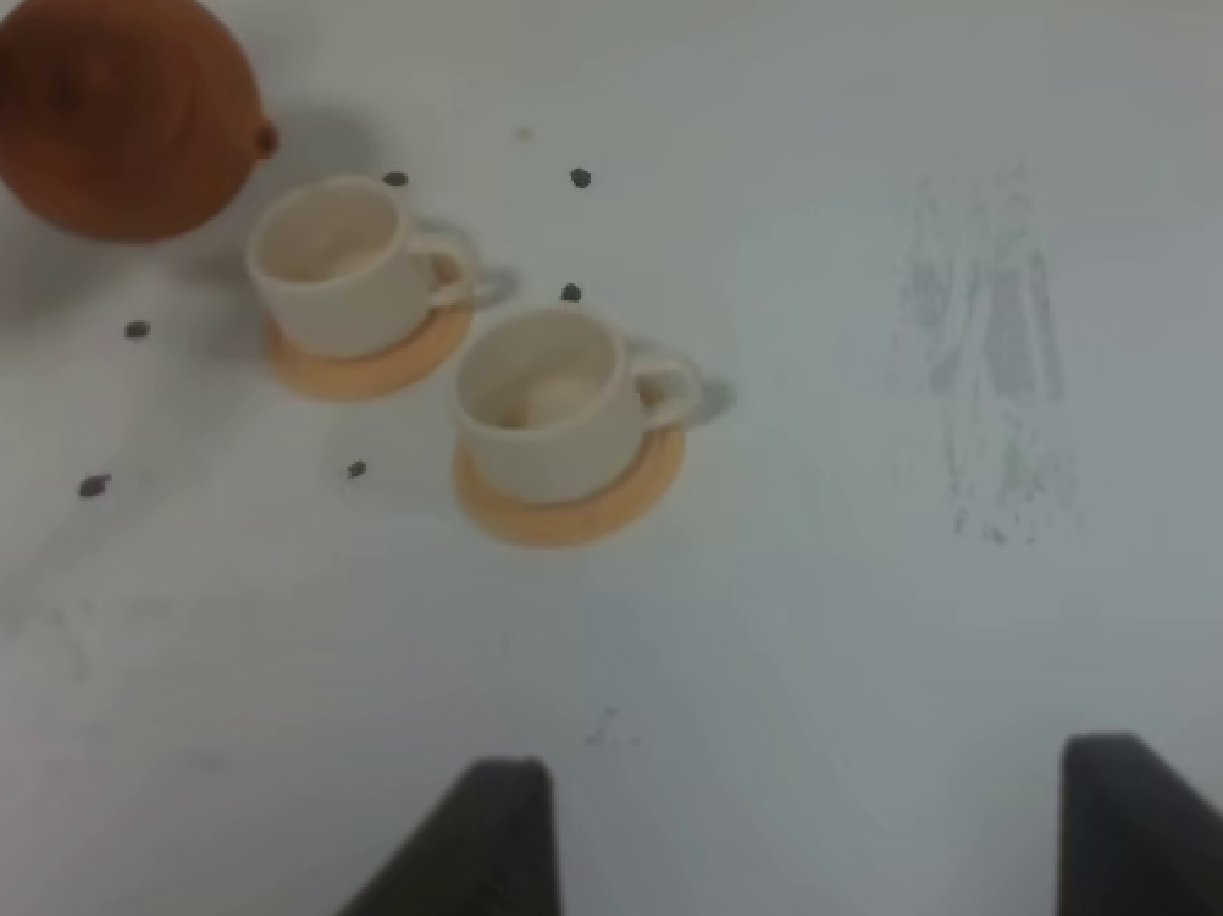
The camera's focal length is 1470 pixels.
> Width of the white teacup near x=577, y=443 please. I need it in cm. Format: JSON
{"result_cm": 5.8}
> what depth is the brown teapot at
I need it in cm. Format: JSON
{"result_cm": 44.4}
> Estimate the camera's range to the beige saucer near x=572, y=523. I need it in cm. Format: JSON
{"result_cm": 44.7}
